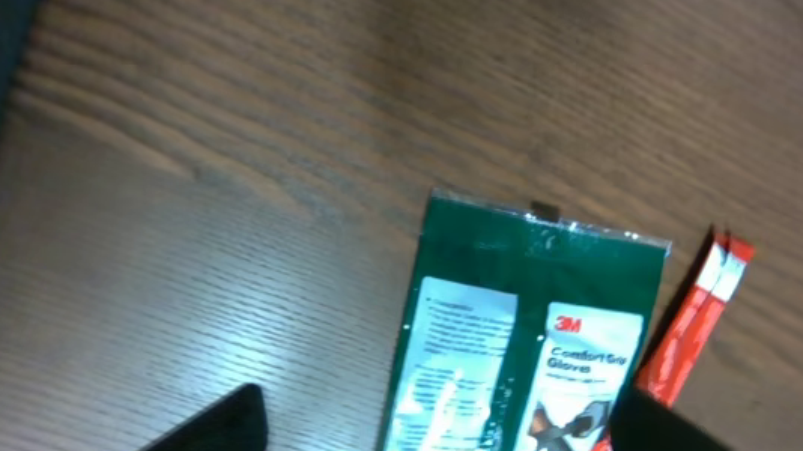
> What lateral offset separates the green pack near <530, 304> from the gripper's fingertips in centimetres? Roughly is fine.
5cm to the right
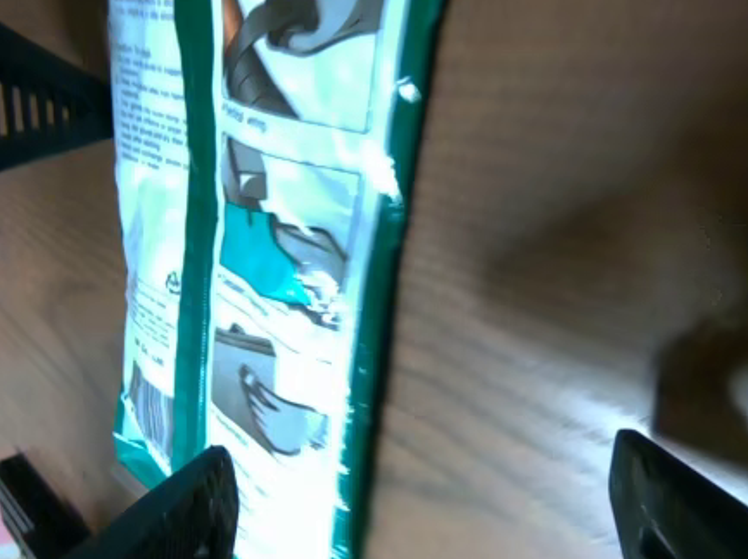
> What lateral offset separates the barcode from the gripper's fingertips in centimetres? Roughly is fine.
10cm to the left
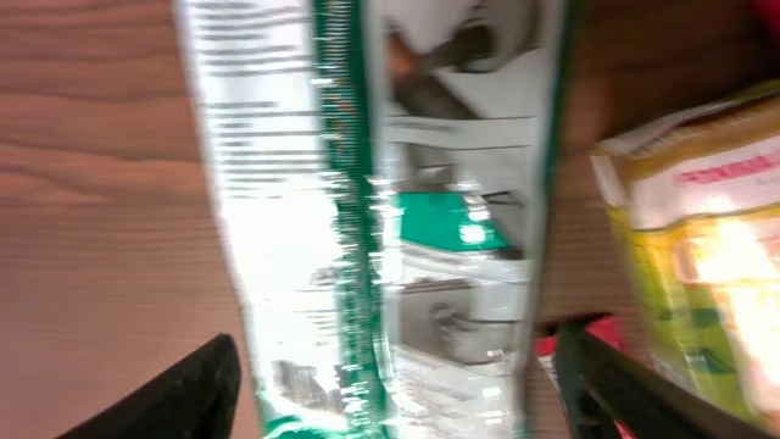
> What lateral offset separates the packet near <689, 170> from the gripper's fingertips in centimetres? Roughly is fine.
8cm to the right
